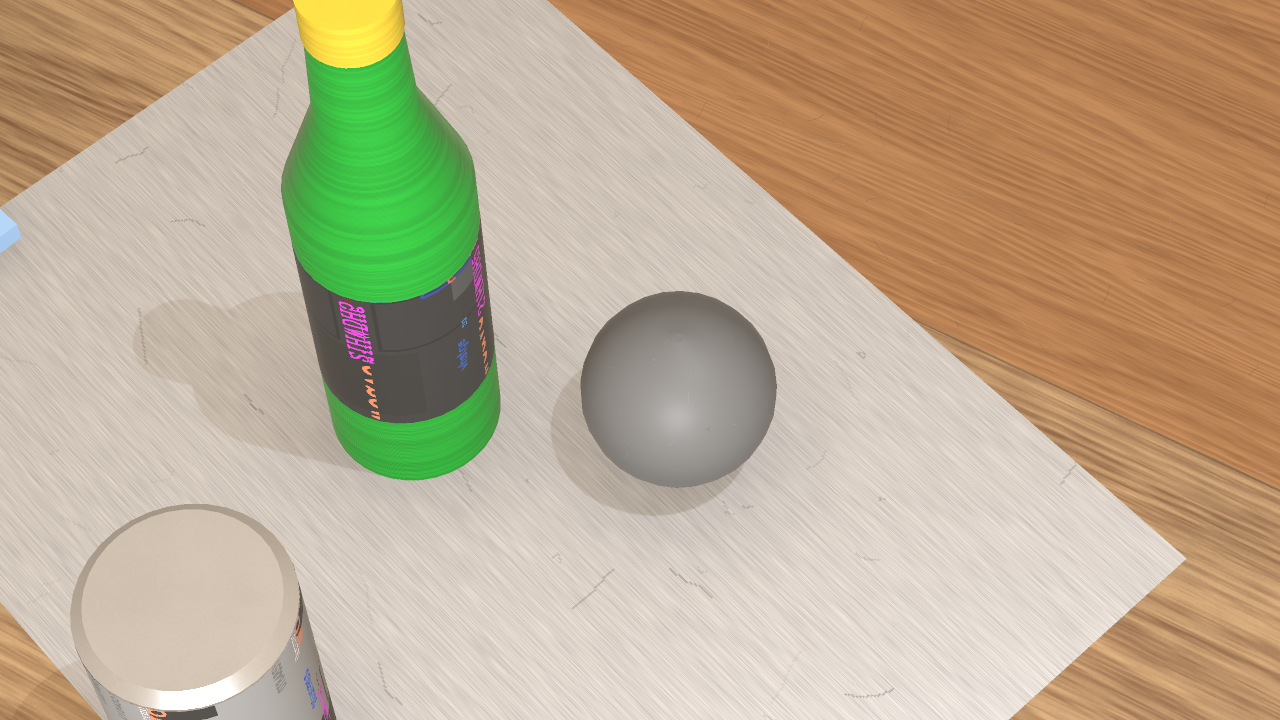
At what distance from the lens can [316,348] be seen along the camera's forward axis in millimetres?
870

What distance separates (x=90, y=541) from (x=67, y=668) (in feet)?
0.16

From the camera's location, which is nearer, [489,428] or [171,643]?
[171,643]

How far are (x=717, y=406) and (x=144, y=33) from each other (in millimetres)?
302

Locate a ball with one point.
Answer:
[678,389]

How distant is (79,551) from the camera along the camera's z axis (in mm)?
897

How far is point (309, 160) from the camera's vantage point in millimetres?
779

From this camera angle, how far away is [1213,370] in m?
2.01

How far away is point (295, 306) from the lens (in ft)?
3.11

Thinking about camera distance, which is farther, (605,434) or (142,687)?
(605,434)

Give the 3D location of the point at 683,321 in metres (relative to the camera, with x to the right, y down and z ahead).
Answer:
(0.014, -0.013, 0.864)

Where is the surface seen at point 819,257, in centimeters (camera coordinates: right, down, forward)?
(6.6, -3.7, 95.6)

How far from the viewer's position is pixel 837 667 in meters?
0.87

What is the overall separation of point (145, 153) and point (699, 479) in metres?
0.26

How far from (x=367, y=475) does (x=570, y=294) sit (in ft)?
0.33

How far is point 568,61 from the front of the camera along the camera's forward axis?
1.00 metres

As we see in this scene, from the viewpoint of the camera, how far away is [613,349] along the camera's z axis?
0.87 metres

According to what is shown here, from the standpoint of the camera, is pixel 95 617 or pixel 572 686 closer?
pixel 95 617
